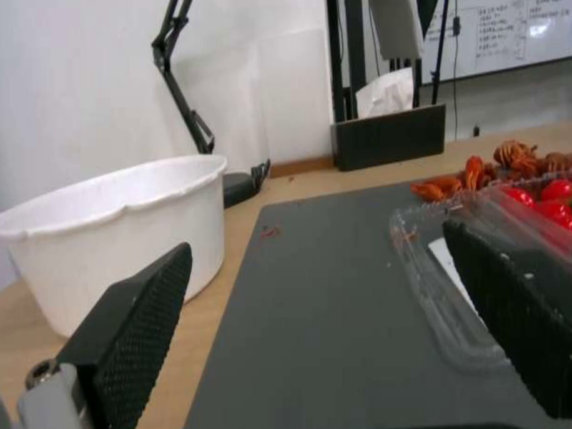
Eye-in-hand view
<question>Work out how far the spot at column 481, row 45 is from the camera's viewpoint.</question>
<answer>2285 millimeters</answer>
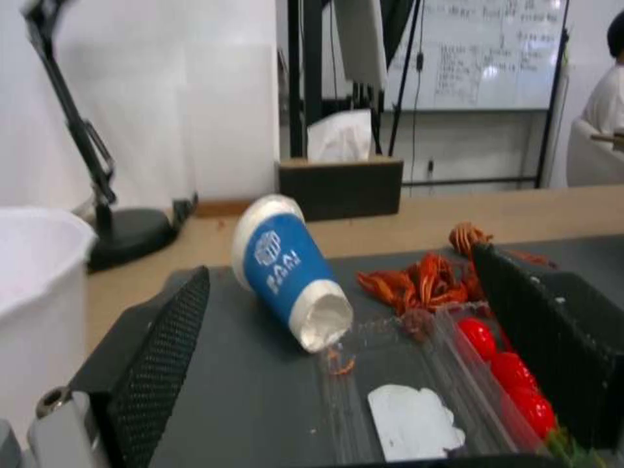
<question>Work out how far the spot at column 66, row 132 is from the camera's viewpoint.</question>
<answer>585 millimeters</answer>
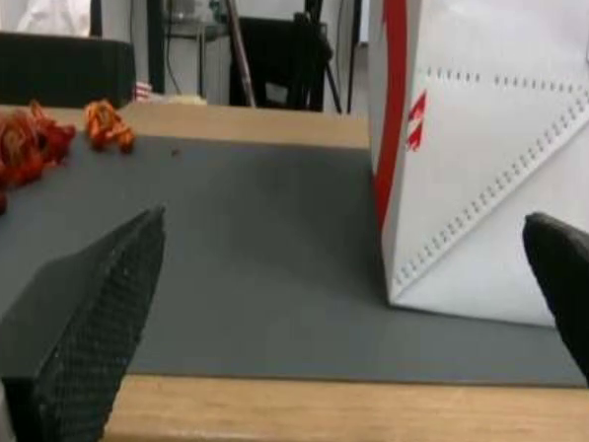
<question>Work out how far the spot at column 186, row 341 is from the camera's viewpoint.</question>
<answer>231 millimeters</answer>
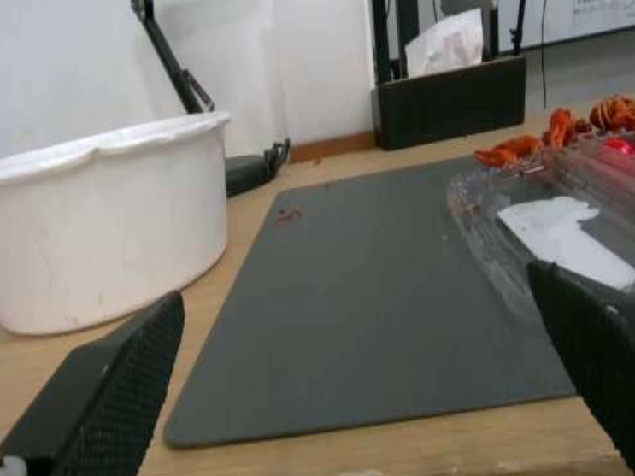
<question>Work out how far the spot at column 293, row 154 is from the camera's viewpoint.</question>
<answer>747 millimeters</answer>
